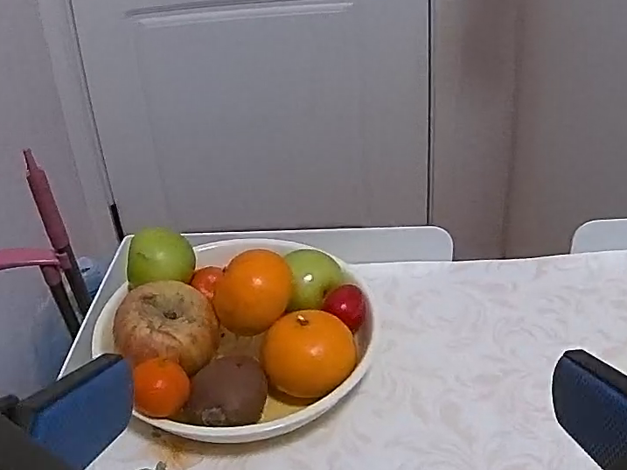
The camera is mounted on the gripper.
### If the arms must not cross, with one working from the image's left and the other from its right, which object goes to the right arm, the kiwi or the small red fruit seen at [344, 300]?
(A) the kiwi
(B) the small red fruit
B

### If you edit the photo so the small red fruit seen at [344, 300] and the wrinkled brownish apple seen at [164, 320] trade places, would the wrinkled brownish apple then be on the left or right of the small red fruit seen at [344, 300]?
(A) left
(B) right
B

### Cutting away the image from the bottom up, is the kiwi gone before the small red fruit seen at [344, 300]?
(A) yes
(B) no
A

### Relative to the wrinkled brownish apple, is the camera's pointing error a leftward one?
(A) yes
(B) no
B

